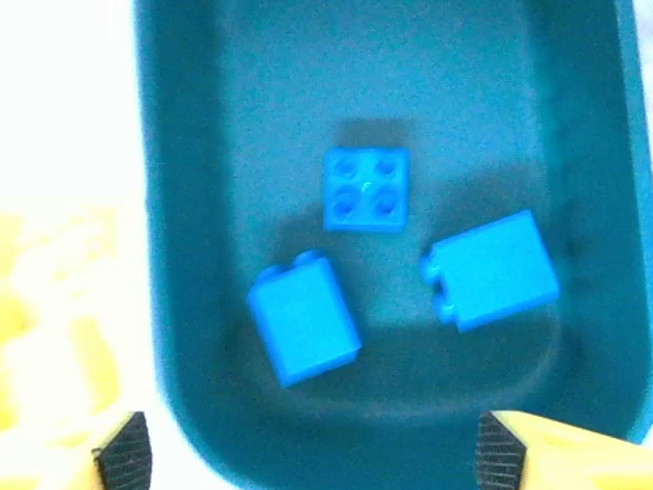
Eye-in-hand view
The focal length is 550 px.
<question>Starting at the dark teal tub located at (447, 24) in the picture, would you move down or up to reach the blue brick located at (365, 179)?</question>
<answer>down</answer>
<question>In the picture, do the jaws of the gripper sit to the left or to the right of the blue brick located at (365, 179)?</question>
<answer>left</answer>
<question>So, is the dark teal tub located at (447, 24) currently right of my fingers? Yes or no?</question>
<answer>Yes.</answer>
